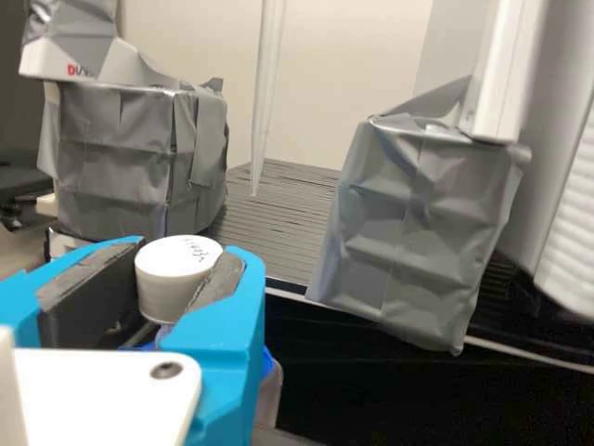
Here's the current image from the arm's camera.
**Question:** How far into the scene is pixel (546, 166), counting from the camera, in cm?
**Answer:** Pixel (546, 166) sits about 22.2 cm away.

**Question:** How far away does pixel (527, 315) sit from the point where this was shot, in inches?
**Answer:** Around 10.0 in.

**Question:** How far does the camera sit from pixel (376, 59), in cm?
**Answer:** Depth: 70.2 cm.

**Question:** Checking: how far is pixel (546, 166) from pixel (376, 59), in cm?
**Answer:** It's about 54.1 cm.

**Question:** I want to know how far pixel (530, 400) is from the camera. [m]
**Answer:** 0.254 m.

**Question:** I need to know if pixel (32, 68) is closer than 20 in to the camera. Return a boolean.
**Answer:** true

